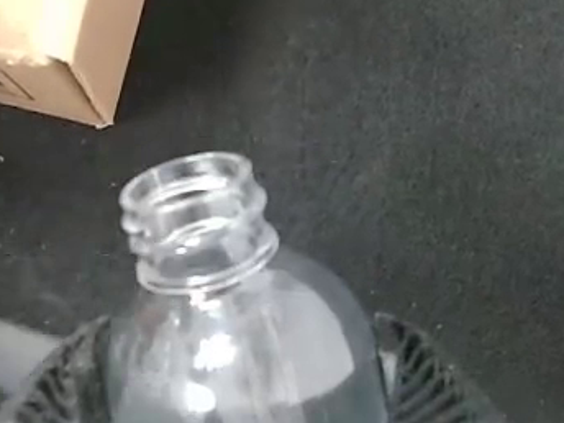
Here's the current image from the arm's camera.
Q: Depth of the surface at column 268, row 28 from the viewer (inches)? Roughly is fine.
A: 8in.
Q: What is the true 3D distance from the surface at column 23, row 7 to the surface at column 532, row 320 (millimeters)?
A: 154mm.
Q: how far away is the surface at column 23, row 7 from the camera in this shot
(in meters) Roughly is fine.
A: 0.20m.
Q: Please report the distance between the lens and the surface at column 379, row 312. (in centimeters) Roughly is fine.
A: 19cm.
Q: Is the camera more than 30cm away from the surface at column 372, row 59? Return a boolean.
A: False
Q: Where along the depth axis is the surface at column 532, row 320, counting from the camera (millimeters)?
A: 190mm.
